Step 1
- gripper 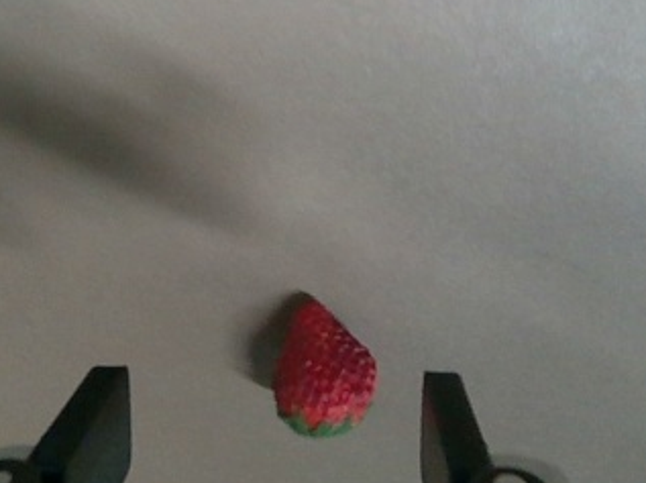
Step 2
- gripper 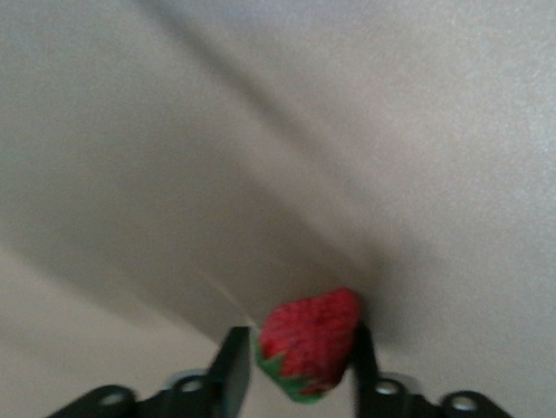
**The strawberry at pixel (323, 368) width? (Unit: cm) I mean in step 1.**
3.0

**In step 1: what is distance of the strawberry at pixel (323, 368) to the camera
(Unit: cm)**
21.8

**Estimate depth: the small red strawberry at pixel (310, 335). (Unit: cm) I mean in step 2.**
13.2

